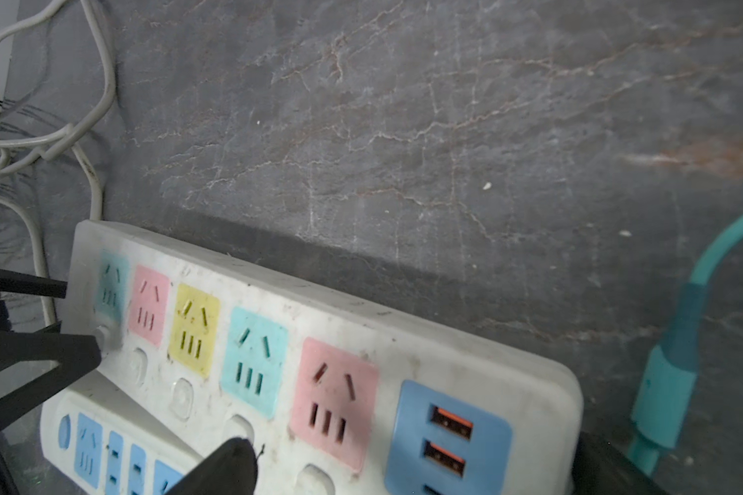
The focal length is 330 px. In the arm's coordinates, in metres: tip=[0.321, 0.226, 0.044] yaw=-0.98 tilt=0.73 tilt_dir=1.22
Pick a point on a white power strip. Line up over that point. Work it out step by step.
White power strip: pixel (413, 428)
Where the gripper would land: (407, 451)
Error right in the image ≈ 0.004 m
Error up in the image ≈ 0.007 m
Image right, in the arm's axes = (cos(yaw), sin(yaw)) = (cos(-0.98), sin(-0.98)) = (0.557, -0.830)
Image up, in the arm's axes = (-sin(yaw), cos(yaw)) = (0.830, 0.557)
Move = error right × image right + error up × image up = 0.004 × (0.557, -0.830) + 0.007 × (0.830, 0.557) = (0.008, 0.001) m
New position = tip + move = (0.321, 0.226) + (0.008, 0.001) = (0.329, 0.227) m
Distance to move = √(0.008² + 0.001²) = 0.008 m
Lined up already (within 0.02 m)? 0.008 < 0.02, so yes
